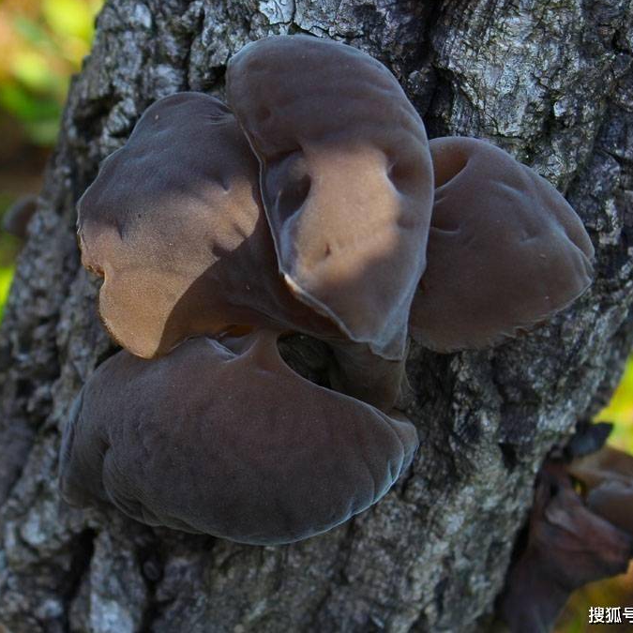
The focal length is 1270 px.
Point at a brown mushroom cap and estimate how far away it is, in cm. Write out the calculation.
Position in the image: (229, 444)
Edge pixels: (66, 429), (409, 460)
Apparent size = sqrt((409 - 66)^2 + (460 - 429)^2) = 344 px
True size: about 6.2 cm
Depth = focal length * true size / apparent size = 1270 * 6.2 / 344 = 22.9 cm
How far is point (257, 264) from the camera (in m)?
0.226
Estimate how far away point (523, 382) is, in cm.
27.3
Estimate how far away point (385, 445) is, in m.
0.234
